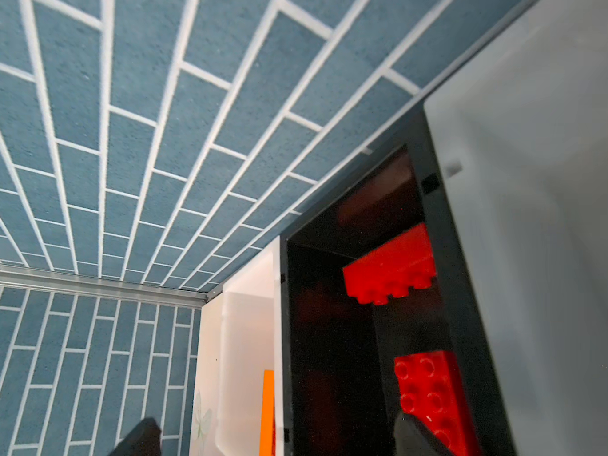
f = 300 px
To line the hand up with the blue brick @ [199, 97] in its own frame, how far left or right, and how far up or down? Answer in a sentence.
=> Move the gripper 5.5 centimeters to the left and 8.7 centimeters up.
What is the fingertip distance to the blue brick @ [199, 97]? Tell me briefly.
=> Estimated at 21.3 centimeters.
